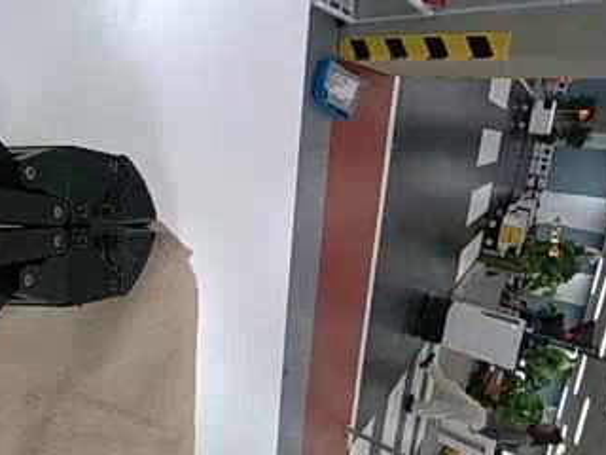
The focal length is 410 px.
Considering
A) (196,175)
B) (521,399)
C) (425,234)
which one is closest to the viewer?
(196,175)

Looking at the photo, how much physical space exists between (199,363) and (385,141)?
2.681 metres

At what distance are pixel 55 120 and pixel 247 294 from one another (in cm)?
29.0

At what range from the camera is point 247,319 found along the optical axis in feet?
1.658

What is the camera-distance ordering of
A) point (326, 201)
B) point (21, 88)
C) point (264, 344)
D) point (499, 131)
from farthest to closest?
point (499, 131), point (326, 201), point (264, 344), point (21, 88)

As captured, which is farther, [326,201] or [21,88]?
[326,201]

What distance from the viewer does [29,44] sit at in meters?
0.249

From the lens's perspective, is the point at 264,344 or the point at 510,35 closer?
the point at 264,344

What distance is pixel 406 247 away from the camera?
3.890 m

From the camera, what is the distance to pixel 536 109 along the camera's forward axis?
30.101 ft

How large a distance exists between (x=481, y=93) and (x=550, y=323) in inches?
133.09

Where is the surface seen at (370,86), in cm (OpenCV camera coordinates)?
(41.5, -87.5, 254.5)

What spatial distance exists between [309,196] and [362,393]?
224.4 cm

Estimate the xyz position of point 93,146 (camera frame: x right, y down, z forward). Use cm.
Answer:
(-15.5, -6.0, 29.7)

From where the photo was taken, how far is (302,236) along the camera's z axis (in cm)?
219.5

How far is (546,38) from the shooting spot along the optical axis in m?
1.641

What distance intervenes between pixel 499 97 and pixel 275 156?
23.466ft

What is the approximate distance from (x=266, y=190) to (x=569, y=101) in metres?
13.291

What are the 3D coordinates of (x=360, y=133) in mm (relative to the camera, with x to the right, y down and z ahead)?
(357, -582, 2556)

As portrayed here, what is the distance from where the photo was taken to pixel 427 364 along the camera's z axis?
5.748 meters

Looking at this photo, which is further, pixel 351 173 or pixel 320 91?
pixel 351 173

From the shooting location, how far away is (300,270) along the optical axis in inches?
88.15

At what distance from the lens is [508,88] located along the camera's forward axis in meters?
7.222
